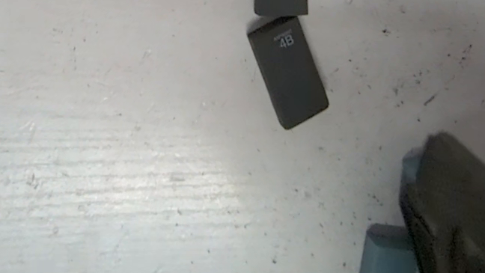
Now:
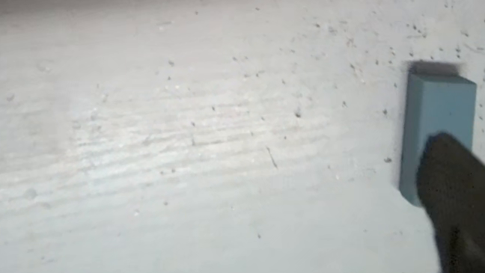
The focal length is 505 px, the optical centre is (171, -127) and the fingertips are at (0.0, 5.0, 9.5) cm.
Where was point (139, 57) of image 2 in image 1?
[155, 205]
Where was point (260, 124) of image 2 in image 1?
[244, 266]
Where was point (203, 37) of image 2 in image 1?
[206, 193]
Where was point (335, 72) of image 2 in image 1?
[307, 228]
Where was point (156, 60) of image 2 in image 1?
[168, 209]
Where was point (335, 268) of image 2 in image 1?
out of view
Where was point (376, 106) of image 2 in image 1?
[337, 259]
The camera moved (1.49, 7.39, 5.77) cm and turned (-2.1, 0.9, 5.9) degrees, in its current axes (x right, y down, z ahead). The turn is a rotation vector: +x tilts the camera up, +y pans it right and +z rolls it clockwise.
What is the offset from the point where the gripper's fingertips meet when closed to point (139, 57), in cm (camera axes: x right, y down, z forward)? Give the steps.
Match in image 1: (155, 205)
Lens distortion: small, but non-square pixels can throw off triangulation
Estimated depth ≈ 17.9 cm
Right of the camera ≈ -1.1 cm
Down from the camera ≈ 6.1 cm
From the fingertips = (right, down, depth) − fingertips = (-1.1, 6.1, 17.9) − (0.0, 5.0, 9.5) = (-1.1, 1.1, 8.4) cm
Is that point where the fingertips would close? no
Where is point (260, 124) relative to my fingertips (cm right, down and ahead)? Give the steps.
Match in image 1: (244, 266)
Lens distortion: small, but non-square pixels can throw off triangulation
Estimated depth ≈ 18.7 cm
Right of the camera ≈ 3.3 cm
Down from the camera ≈ 8.7 cm
From the fingertips = (right, down, depth) − fingertips = (3.3, 8.7, 18.7) − (0.0, 5.0, 9.5) = (3.3, 3.7, 9.2) cm
Is that point where the fingertips would close? no
